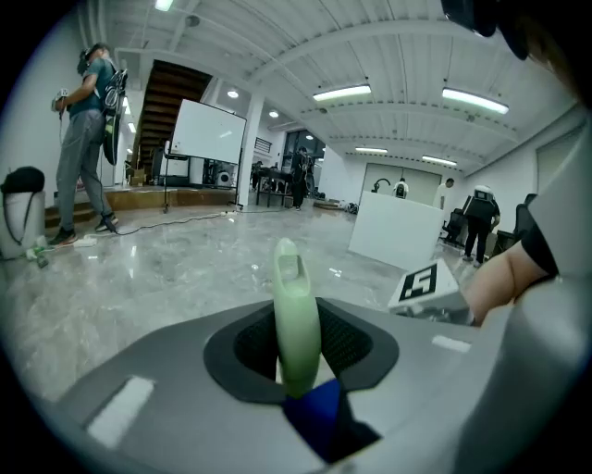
1. How far is pixel (345, 258) from me, looking through this camera (m)? No need to be exact. Reply in plain English.
It's 1.1 metres away.
2. How far is pixel (376, 119) from me, looking through this camera (m)? No need to be exact. Reply in plain English.
It's 3.0 metres away.
3. How far is pixel (215, 227) from me, looking through this camera (m)? No need to be exact. Reply in plain English.
It's 1.3 metres away.
4. How far is pixel (219, 155) from me, looking through this camera (m)? No need to be exact. Reply in plain English.
It's 2.0 metres away.
5. How far is pixel (197, 191) from me, looking through this camera (m)? No need to be exact. Reply in plain English.
It's 2.2 metres away.
6. How far is pixel (349, 125) from me, looking through this camera (m)? No need to be exact. Reply in plain English.
It's 3.7 metres away.
